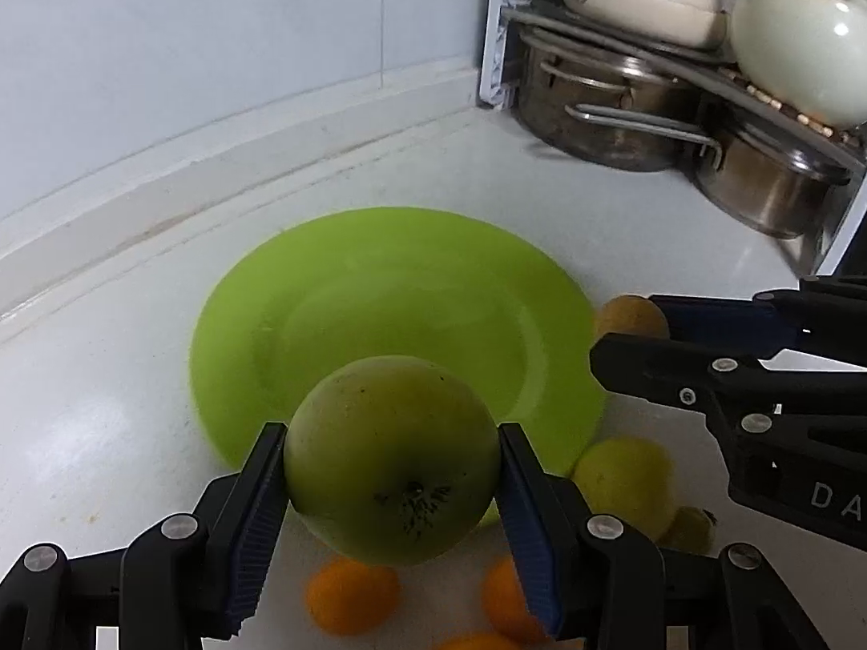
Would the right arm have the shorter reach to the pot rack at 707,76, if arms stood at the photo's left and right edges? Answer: yes
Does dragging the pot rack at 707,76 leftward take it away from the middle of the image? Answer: no
